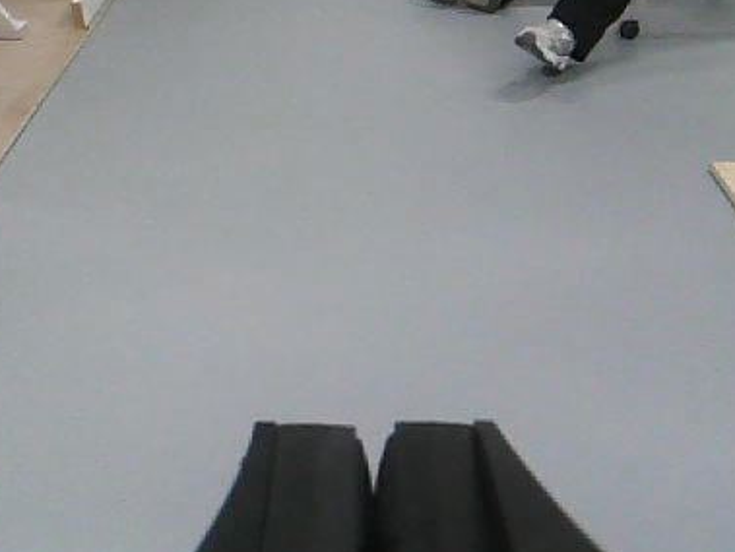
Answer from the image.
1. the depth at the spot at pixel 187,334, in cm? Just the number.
158.1
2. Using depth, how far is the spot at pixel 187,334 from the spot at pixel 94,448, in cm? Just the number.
28.0
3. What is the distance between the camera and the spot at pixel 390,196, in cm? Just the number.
199.2
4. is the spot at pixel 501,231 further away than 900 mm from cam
yes
